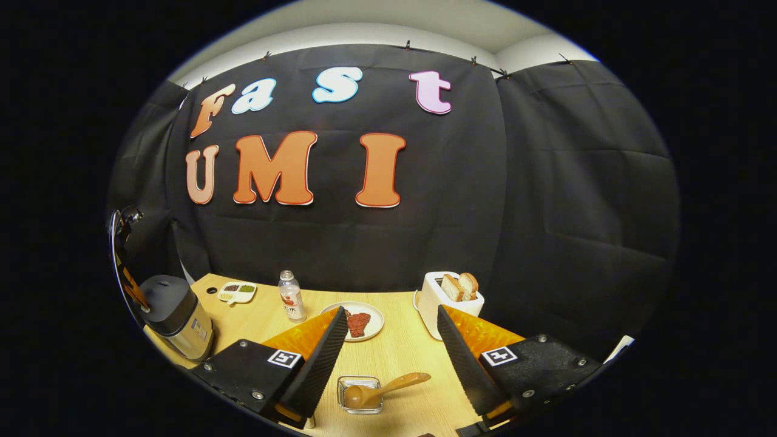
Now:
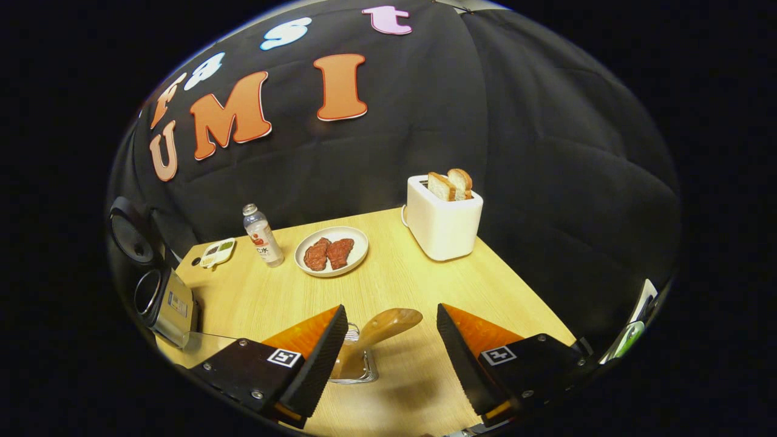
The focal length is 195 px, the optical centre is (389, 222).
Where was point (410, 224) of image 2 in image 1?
[420, 309]
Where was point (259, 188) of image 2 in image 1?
[290, 249]
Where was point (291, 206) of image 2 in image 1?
[317, 272]
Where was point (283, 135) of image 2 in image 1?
[321, 209]
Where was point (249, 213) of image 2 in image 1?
[285, 279]
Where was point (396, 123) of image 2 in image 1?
[423, 216]
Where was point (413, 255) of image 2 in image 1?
[418, 336]
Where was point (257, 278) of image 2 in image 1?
[278, 330]
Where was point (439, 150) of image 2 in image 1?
[455, 242]
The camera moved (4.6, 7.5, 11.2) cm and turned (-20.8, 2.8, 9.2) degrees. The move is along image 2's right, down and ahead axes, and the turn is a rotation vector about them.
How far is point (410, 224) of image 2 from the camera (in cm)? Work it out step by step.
Match in image 1: (420, 309)
Lens distortion: too large to triangulate
Depth ≈ 53.6 cm
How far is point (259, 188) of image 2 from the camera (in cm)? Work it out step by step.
Match in image 1: (290, 249)
Lens distortion: too large to triangulate
Depth ≈ 58.7 cm
